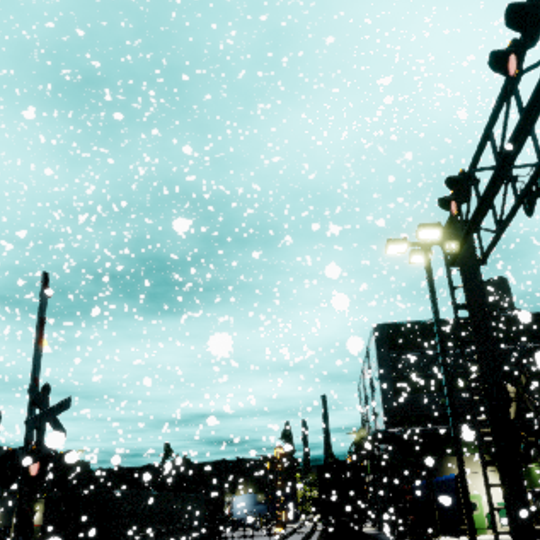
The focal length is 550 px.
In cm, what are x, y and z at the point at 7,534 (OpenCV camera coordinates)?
(-2383, 2443, 5256)

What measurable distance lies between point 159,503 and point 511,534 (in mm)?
20620

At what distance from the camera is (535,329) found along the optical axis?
4032 centimetres

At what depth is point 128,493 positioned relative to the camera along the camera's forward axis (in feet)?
78.9

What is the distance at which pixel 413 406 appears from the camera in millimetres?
39166

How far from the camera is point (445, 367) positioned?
15.4 meters

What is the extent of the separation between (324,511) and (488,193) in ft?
105

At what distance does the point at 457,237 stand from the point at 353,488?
2866 cm

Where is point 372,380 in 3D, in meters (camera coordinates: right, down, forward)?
(9.33, 9.92, 47.90)

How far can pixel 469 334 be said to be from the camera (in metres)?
40.7

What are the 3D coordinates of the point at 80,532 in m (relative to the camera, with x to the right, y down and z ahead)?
(-7.23, 10.27, 22.01)

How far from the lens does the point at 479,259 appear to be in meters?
13.5

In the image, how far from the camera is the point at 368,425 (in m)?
54.1

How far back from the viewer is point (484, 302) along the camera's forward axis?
43.6 ft

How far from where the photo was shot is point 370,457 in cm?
4941
